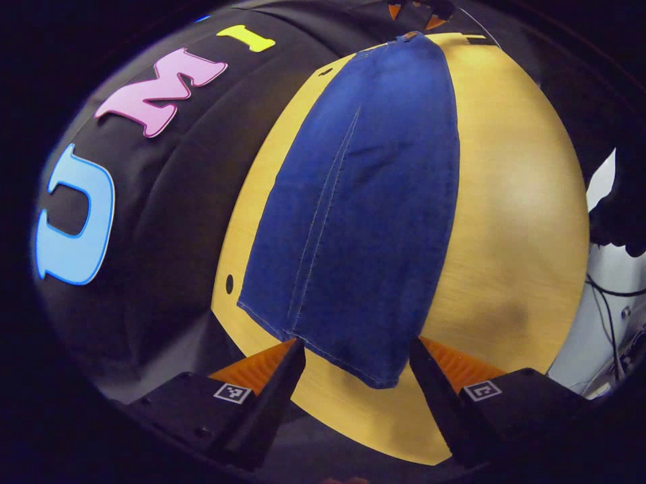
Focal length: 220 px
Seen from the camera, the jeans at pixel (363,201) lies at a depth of 252 millimetres.
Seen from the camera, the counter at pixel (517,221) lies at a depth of 128 millimetres.
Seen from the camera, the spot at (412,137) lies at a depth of 222 millimetres.
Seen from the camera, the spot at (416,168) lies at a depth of 212 millimetres.
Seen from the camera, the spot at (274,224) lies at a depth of 384 millimetres.
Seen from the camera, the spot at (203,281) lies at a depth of 542 millimetres.
